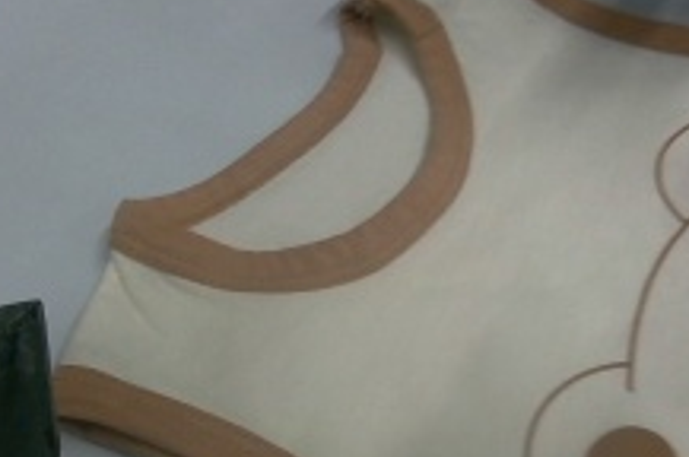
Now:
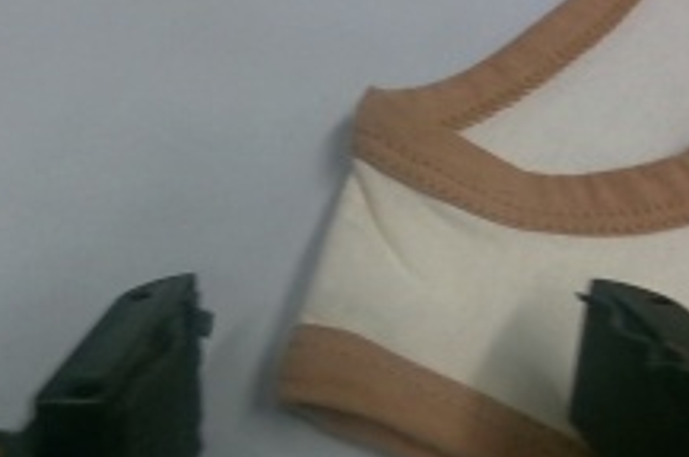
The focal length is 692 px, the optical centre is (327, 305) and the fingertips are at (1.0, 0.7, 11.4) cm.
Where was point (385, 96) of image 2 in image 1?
[136, 204]
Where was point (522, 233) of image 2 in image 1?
[232, 293]
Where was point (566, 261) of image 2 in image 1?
[263, 311]
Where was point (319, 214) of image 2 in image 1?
[90, 289]
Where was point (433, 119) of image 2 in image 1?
[170, 219]
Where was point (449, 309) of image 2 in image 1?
[174, 349]
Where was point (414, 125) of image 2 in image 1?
[154, 224]
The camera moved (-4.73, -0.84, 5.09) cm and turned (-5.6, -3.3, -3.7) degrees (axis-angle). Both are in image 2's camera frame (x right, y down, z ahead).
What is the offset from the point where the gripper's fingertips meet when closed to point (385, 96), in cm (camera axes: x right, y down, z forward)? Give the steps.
In image 1: (136, 204)
Lens distortion: small
Without the rotation = (136, 204) rotated by (5.6, 3.3, 3.7) degrees = (184, 125)
Shift in x = 184 - 385 = -201 px
Pixels from centre = 184 - 327 = -143 px
Depth = (focal length * move right - pixels from centre * move ahead) / shift = (692 * (-4.73) - (-143) * 5.09) / (-201) = (-3273.16 - (-727.87)) / (-201) = -2545.29 / (-201) = 12.7 cm
Right of the camera = (x - centre x) * depth / focal length = (385 - 327) * 12.7 / 692 = 1.1 cm
Down from the camera = (y - centre y) * depth / focal length = (96 - 305) * 12.7 / 692 = -3.8 cm
Offset = (right, down, depth) - fingertips = (1.1, -3.8, 12.7) - (1.0, 0.7, 11.4) = (0.1, -4.5, 1.3) cm
Between the fingers? no
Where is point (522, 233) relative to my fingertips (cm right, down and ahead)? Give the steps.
In image 1: (232, 293)
Lens distortion: small
Without the rotation = (232, 293) rotated by (5.6, 3.3, 3.7) degrees = (275, 220)
Shift in x = 275 - 522 = -247 px
Pixels from centre = 275 - 327 = -52 px
Depth = (focal length * move right - pixels from centre * move ahead) / shift = (692 * (-4.73) - (-52) * 5.09) / (-247) = (-3273.16 - (-264.68)) / (-247) = -3008.48 / (-247) = 12.2 cm
Right of the camera = (x - centre x) * depth / focal length = (522 - 327) * 12.2 / 692 = 3.4 cm
Down from the camera = (y - centre y) * depth / focal length = (233 - 305) * 12.2 / 692 = -1.3 cm
Offset = (right, down, depth) - fingertips = (3.4, -1.3, 12.2) - (1.0, 0.7, 11.4) = (2.4, -2.0, 0.8) cm
Between the fingers? maybe
